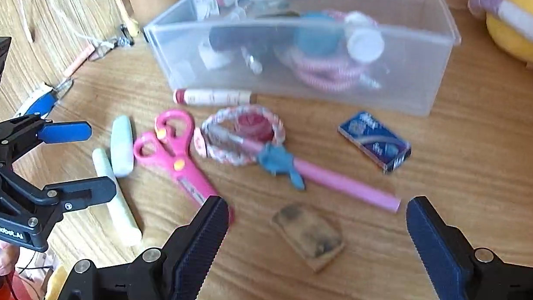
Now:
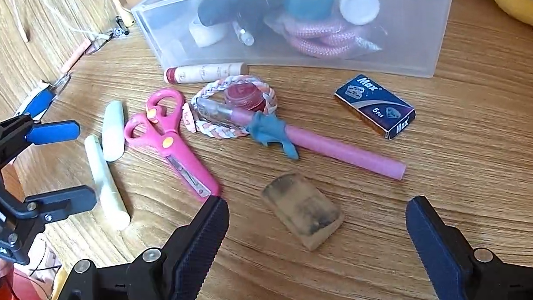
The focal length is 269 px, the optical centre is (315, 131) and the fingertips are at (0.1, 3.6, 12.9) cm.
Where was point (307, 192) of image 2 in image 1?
[312, 220]
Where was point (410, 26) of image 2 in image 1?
[411, 67]
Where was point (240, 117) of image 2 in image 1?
[250, 146]
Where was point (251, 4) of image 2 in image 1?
[261, 33]
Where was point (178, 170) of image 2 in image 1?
[189, 192]
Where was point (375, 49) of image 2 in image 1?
[378, 87]
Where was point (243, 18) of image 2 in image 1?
[252, 47]
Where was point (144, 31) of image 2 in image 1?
[154, 48]
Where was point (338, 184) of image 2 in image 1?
[340, 214]
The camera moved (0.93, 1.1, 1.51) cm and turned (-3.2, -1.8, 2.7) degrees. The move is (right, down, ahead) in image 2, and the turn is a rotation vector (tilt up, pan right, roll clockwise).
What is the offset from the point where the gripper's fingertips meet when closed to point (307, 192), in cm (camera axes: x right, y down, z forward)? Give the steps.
Same point in image 1: (312, 220)
Lens distortion: small
Without the rotation = (312, 220) rotated by (3.2, 1.8, -2.7) degrees = (324, 203)
Disparity in x = 324 - 307 = 17 px
Pixels from centre = 324 - 315 = 9 px
Depth = (focal length · move right - pixels from centre · move ahead) / disparity = (269 · 0.93 - 9 · 1.51) / 17 = (250.17 - 13.59) / 17 = 236.58 / 17 = 13.9 cm
Right of the camera = (x - centre x) · depth / focal length = (307 - 315) · 13.9 / 269 = -0.4 cm
Down from the camera = (y - centre y) · depth / focal length = (192 - 131) · 13.9 / 269 = 3.2 cm
Offset = (right, down, depth) - fingertips = (-0.4, 3.2, 13.9) - (0.1, 3.6, 12.9) = (-0.5, -0.4, 1.0) cm
Would closing now pinch that exact spot? maybe
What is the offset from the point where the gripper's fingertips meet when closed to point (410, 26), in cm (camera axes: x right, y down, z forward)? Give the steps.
Same point in image 1: (411, 67)
Lens distortion: too large to triangulate
Depth by eye ≈ 15.4 cm
Right of the camera ≈ 6.0 cm
Down from the camera ≈ -6.7 cm
Offset = (right, down, depth) - fingertips = (6.0, -6.7, 15.4) - (0.1, 3.6, 12.9) = (5.9, -10.3, 2.5) cm
Would closing now pinch that exact spot? no
